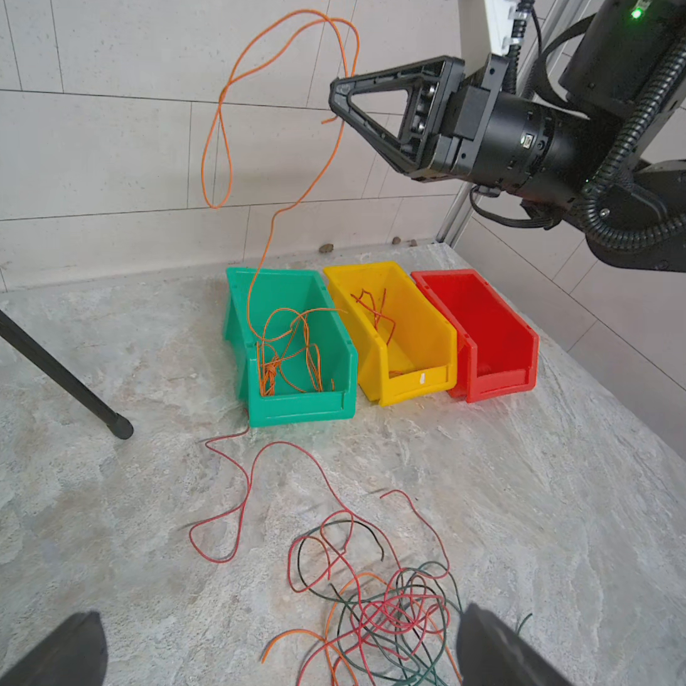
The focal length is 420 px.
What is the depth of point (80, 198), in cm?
49.8
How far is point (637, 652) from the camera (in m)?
0.396
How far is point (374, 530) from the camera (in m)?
0.412
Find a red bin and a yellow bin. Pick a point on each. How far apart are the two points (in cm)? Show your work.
Red bin: pixel (496, 338), depth ~ 58.6 cm
Yellow bin: pixel (403, 335), depth ~ 58.0 cm
Gap across the image ~ 13.1 cm
Depth gap = 58.6 - 58.0 = 0.6 cm
Straight-line distance = sqrt(gap across the image**2 + depth gap**2) = sqrt(13.1**2 + 0.6**2) = 13.1 cm
